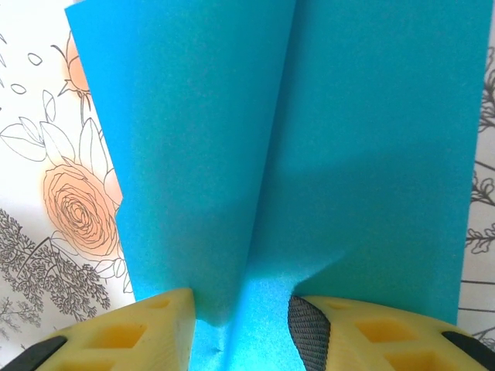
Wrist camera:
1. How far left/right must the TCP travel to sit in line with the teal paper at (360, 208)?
23 millimetres right.
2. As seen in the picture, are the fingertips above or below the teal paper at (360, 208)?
Below.
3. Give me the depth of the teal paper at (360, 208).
67 millimetres.
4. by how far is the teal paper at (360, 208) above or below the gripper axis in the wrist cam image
39 millimetres up.
